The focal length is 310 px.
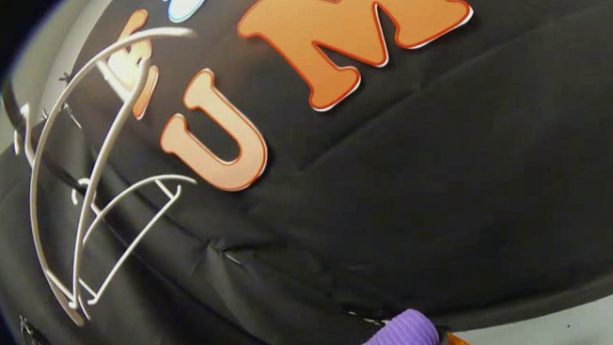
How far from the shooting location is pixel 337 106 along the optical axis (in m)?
0.592

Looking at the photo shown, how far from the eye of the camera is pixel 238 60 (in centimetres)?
60.2

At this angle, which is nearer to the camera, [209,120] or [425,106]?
[425,106]

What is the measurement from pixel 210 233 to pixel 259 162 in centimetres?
43.1

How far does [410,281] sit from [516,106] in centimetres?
66.7

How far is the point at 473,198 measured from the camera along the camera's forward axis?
0.603 m

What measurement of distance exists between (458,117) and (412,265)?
0.508 metres

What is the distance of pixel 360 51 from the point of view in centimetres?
52.2

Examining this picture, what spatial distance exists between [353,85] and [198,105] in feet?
1.224

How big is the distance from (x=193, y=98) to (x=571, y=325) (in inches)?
59.22

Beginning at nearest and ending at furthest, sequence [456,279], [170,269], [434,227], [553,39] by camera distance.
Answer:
[553,39]
[434,227]
[456,279]
[170,269]

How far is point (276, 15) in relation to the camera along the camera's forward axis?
1.759ft

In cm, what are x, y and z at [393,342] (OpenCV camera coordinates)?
(3.3, 8.5, 10.9)

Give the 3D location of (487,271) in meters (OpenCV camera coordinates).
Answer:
(0.520, 0.332, 0.720)

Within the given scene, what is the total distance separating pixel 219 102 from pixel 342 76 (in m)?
0.289

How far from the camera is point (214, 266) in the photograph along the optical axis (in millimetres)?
994

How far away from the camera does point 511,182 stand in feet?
1.794

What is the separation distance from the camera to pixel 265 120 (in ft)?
2.146

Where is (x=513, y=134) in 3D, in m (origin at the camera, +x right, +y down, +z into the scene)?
(0.404, -0.101, 0.494)

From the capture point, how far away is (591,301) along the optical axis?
0.630 meters

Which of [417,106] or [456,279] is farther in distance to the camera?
[456,279]

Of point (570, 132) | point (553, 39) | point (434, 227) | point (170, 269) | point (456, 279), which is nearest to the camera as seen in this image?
point (553, 39)

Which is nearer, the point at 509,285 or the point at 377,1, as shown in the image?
the point at 377,1
